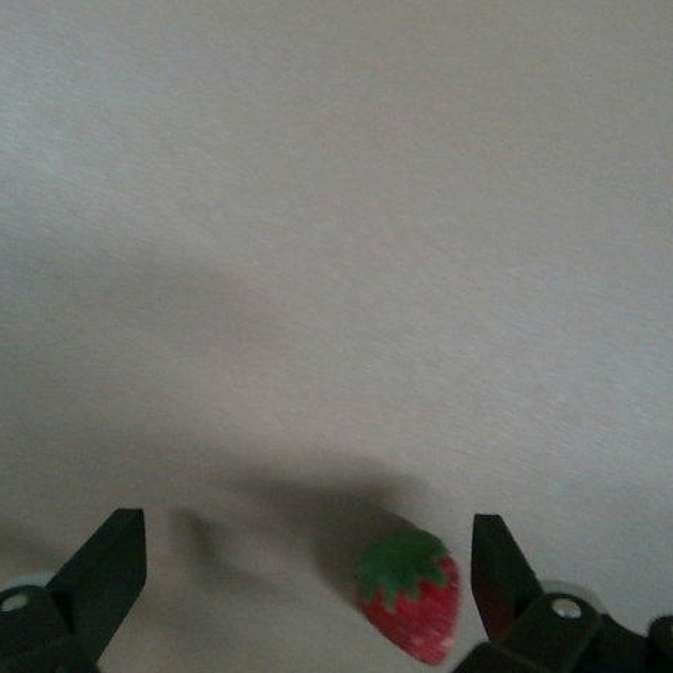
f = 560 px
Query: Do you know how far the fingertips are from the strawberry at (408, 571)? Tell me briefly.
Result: Distance from the fingertips to the strawberry at (408, 571): 1.2 in.
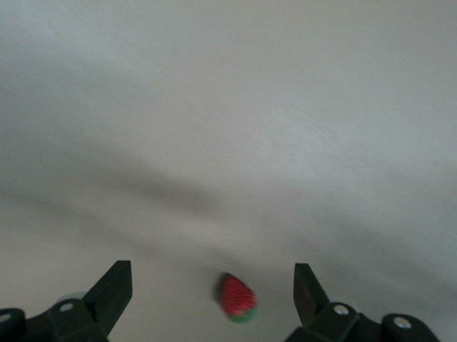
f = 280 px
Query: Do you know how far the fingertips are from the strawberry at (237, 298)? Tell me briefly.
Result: Distance from the fingertips to the strawberry at (237, 298): 3.8 in.
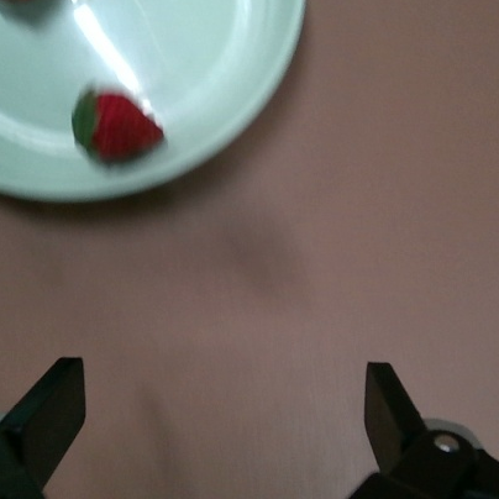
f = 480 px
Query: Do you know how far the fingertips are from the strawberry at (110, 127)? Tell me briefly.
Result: Distance from the fingertips to the strawberry at (110, 127): 4.3 in.
